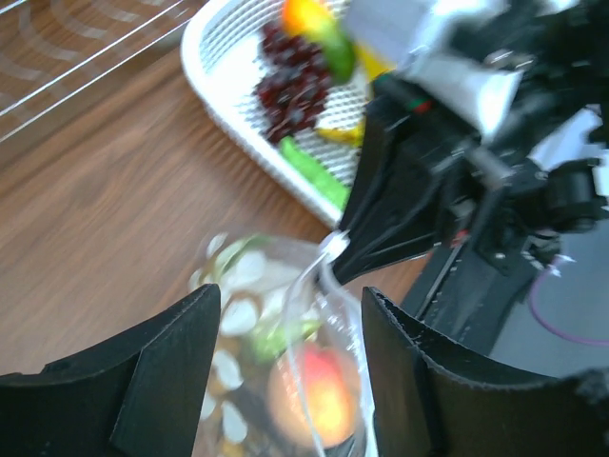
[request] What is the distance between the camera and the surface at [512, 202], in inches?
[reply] 21.4
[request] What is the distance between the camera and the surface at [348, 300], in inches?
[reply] 9.2
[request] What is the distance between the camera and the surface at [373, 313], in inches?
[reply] 4.7
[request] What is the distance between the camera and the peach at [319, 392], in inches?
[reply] 9.8
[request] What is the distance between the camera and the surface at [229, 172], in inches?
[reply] 17.5
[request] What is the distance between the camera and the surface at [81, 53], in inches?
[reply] 16.2
